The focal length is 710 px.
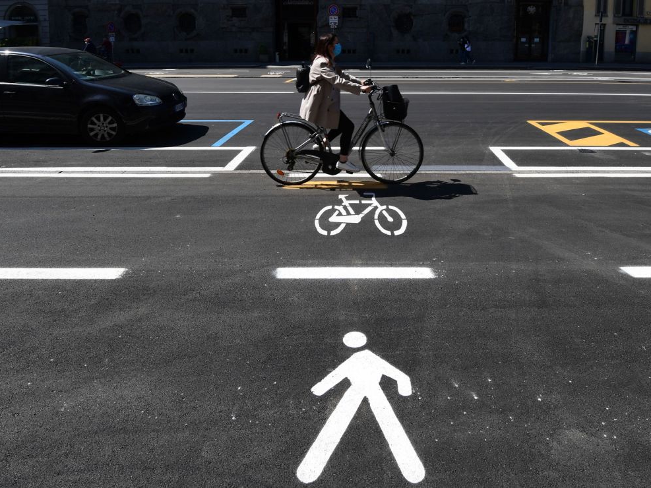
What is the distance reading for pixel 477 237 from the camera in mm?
6677

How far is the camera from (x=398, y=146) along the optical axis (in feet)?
27.7

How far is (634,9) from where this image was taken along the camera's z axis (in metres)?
41.1

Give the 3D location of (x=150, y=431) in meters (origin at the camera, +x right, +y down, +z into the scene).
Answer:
(-0.87, 0.93, 3.50)

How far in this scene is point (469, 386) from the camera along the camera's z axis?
394 cm

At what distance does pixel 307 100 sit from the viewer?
27.3ft

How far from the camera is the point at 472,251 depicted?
6270mm

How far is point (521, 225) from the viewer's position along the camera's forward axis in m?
7.06

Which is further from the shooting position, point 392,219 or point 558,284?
point 392,219

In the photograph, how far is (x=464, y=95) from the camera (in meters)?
19.1

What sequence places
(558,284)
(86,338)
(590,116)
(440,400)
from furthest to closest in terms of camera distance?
(590,116)
(558,284)
(86,338)
(440,400)

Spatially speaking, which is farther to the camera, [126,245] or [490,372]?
[126,245]

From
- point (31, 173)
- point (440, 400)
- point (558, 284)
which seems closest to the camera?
point (440, 400)

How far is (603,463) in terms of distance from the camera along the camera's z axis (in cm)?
324

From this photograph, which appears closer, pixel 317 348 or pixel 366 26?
pixel 317 348

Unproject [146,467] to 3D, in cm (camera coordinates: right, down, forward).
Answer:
(-81, 102, 322)

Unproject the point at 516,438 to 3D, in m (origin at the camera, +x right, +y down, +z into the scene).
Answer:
(0.93, 0.94, 3.44)

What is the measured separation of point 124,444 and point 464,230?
4.34 metres

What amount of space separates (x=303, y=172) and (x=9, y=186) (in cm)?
371

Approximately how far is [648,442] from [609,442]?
19 cm

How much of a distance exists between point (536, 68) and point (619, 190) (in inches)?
1164

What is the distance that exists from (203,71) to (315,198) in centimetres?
2610

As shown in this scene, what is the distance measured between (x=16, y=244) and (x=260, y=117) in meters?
8.52
